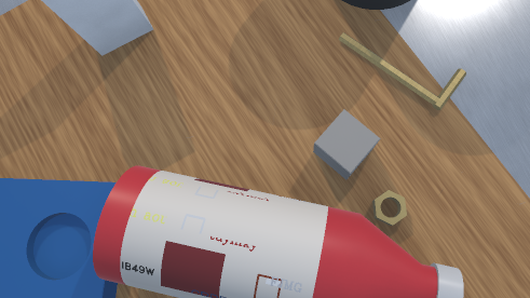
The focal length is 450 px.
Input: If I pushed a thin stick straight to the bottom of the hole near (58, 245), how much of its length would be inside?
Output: 0.007 meters
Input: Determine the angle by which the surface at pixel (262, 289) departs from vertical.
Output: 61 deg
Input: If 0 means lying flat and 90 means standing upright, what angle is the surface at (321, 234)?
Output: 29 deg
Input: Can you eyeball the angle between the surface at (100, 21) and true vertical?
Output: 0 deg
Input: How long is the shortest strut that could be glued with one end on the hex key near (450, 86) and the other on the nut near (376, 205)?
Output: 0.067 meters
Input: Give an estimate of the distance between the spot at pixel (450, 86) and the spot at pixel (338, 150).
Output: 0.096 meters
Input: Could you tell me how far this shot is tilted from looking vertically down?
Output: 12 deg
